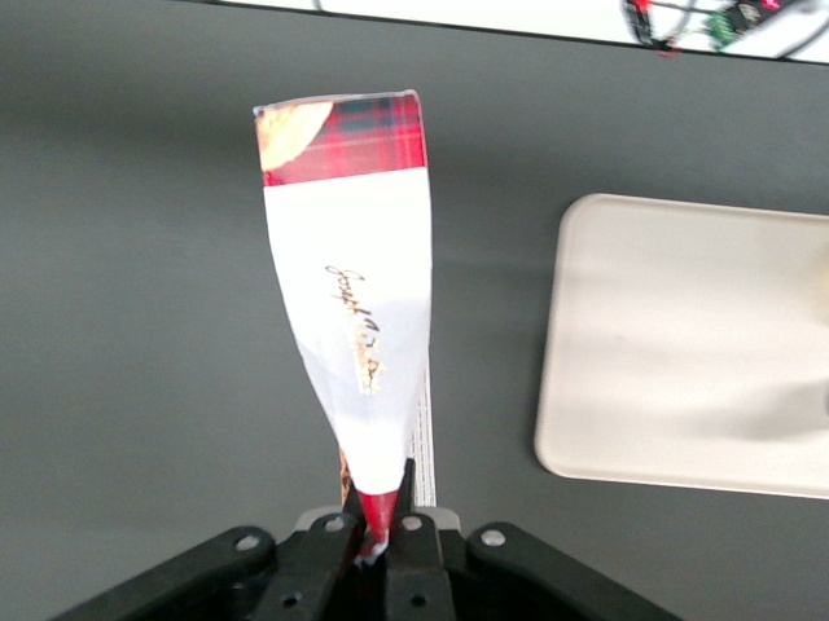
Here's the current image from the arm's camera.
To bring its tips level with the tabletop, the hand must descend 31.4 centimeters.
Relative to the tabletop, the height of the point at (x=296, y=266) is 35.8 centimeters.
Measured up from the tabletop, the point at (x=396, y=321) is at 35.8 centimeters.
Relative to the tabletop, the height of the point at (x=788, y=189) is 0.0 centimeters.
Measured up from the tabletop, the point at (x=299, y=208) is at 35.9 centimeters.
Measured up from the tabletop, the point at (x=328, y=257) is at 35.9 centimeters.
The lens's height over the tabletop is 47.2 centimeters.
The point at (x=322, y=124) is 36.0 centimeters above the tabletop.
